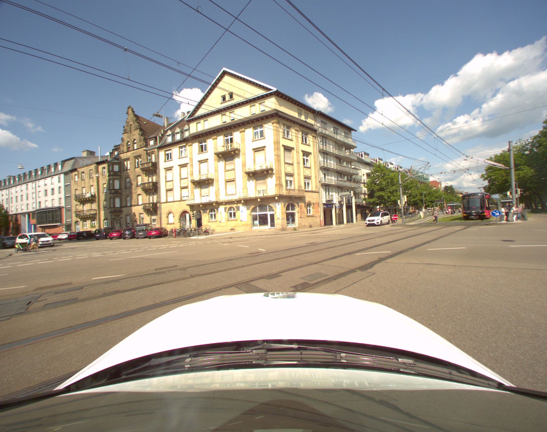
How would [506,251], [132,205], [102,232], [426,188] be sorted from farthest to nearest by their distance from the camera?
1. [426,188]
2. [132,205]
3. [102,232]
4. [506,251]

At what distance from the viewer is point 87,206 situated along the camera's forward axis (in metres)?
44.9

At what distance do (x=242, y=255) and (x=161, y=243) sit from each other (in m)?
14.2

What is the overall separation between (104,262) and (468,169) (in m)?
32.7

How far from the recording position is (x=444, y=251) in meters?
7.40

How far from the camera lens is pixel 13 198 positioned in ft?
204

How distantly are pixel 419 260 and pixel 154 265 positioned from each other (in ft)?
30.1

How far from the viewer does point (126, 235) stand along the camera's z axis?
98.3ft

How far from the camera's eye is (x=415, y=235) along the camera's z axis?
12.7 meters

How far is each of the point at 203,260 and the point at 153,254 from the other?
195 inches

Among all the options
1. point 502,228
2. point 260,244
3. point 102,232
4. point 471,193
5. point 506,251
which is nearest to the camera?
point 506,251

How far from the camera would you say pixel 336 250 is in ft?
28.6

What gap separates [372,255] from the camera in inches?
285

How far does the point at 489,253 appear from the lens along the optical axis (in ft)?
22.5

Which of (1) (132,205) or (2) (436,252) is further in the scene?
(1) (132,205)

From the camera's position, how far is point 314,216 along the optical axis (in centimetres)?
3169

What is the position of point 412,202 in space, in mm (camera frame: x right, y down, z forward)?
(44736, -3876, 67511)

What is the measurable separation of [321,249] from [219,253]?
485 cm

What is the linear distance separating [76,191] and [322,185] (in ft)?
184

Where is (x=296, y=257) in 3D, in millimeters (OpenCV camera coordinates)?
(743, 1579, 7772)

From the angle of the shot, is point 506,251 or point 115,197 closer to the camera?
point 506,251

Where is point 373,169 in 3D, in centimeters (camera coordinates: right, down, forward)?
(2278, -1063, 4836)

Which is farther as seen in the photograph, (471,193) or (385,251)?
(471,193)
